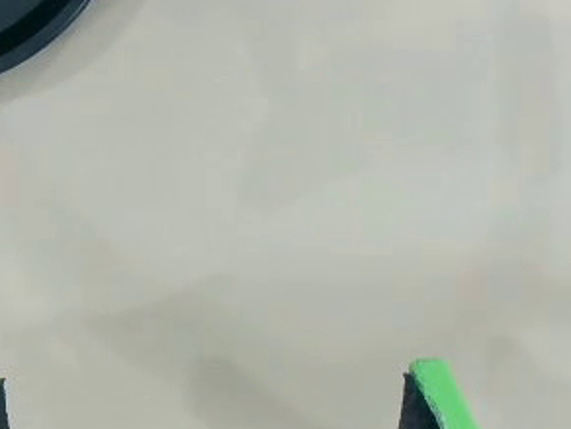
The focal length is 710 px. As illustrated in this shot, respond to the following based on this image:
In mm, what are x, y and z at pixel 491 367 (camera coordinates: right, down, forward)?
(72, 52, 234)

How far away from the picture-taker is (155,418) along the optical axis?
0.213m

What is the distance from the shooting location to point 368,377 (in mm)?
226

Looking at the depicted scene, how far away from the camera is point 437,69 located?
0.739 ft

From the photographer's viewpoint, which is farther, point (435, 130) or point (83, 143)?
point (435, 130)

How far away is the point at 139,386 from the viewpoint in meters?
0.212

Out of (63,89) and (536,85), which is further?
(536,85)

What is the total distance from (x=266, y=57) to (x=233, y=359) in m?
0.094

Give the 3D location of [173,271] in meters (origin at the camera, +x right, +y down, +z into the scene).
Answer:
(-0.034, 0.017, 0.212)

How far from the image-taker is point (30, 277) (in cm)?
20.4

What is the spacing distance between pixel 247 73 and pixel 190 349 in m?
0.087

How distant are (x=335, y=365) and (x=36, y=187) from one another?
0.357ft

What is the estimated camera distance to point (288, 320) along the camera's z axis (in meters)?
0.220

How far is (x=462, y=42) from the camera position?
227mm

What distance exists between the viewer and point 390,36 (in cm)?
22.2

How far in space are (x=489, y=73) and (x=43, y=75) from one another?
14.4 centimetres

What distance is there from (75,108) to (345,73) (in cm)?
8.4

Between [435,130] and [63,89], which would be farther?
[435,130]

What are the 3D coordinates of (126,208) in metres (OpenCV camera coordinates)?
(-0.048, -0.002, 0.209)

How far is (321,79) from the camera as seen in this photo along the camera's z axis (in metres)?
0.218

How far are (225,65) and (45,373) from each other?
0.361 ft
